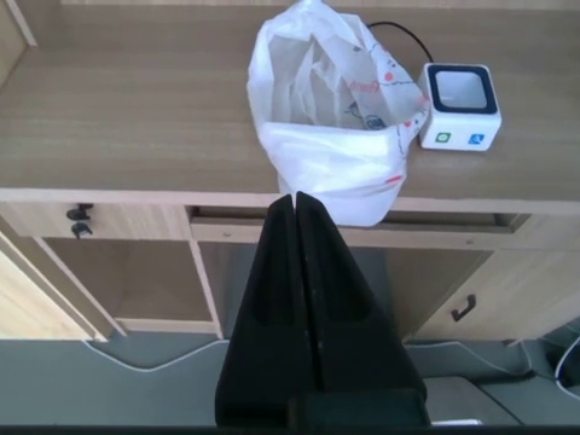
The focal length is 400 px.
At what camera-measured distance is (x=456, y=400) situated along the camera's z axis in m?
0.962

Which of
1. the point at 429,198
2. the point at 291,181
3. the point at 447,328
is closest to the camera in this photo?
the point at 291,181

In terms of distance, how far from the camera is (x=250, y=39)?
707 millimetres

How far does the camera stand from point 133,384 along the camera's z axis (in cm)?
98.3

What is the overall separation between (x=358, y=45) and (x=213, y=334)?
813 millimetres

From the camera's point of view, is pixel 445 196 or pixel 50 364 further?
pixel 50 364

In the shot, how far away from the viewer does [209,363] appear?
1030 millimetres

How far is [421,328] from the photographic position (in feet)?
3.116

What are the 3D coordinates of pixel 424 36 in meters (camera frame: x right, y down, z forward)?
(0.234, -0.317, 0.739)

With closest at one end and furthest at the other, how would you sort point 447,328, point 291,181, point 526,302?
point 291,181 → point 526,302 → point 447,328

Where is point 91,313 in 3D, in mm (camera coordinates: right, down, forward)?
(-463, 224, 897)

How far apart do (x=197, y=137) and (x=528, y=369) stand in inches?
40.83

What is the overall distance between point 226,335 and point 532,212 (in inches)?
31.36

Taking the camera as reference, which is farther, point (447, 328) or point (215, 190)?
point (447, 328)

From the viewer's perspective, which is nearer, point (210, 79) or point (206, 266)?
point (210, 79)

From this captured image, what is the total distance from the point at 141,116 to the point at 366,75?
327mm

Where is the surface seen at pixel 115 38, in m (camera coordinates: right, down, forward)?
(-0.307, -0.315, 0.688)

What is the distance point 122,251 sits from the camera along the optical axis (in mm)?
998

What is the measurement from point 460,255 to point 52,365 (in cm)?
101.1

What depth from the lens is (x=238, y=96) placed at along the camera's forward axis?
0.613m

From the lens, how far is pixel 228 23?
2.408 ft

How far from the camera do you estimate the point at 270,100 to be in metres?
0.583

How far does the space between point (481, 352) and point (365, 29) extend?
2.969 feet
